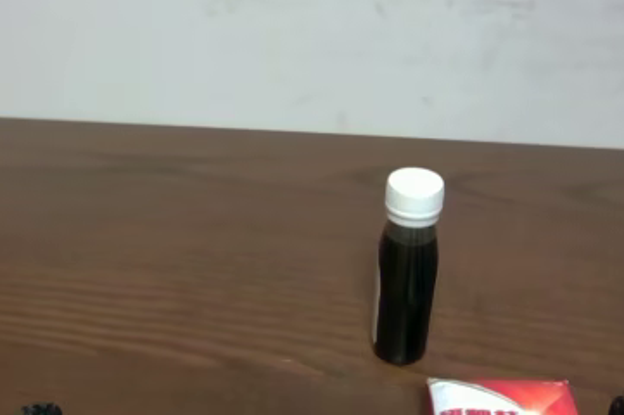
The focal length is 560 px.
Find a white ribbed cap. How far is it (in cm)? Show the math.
Location: (415, 185)
Opposite edges: (386, 197), (443, 197)
Size in pixels = 443 − 386 = 57 px
True size ≈ 2.9 cm
Distance from the camera = focal length × true size / size in pixels = 560 × 2.9 / 57 = 28.5 cm
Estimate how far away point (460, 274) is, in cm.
40.9
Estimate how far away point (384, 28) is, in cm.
55.8
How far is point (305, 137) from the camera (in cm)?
61.9
